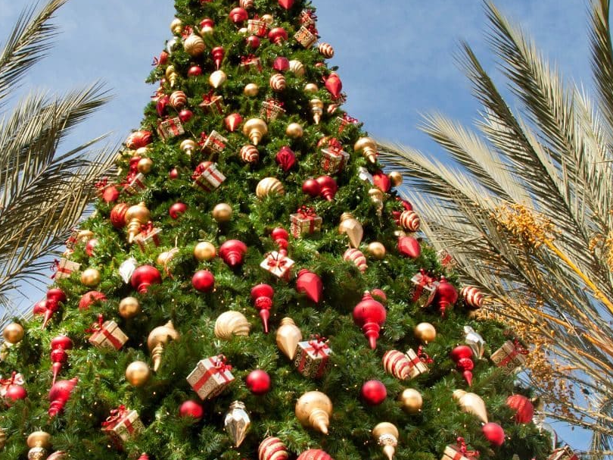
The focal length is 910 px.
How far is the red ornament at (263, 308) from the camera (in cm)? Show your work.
Opposite edges: (268, 284), (263, 331)
Physical size ≈ 23.4 cm
Apparent size = √((268 − 263)² + (331 − 284)²) = 47 px
Distance from the camera = focal length × physical size ÷ apparent size = 910 × 23.4 ÷ 47 = 453.1 cm
